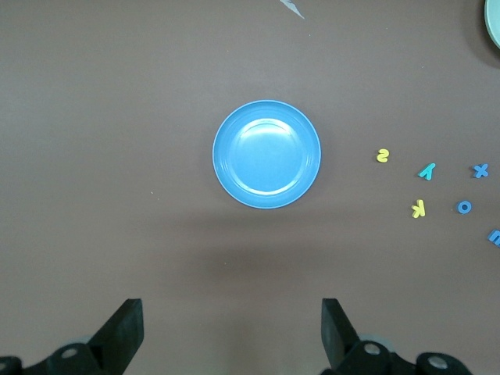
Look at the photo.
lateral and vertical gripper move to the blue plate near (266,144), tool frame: right by 1.4 in and up by 4.5 in
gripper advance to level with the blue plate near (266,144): 16.3 in
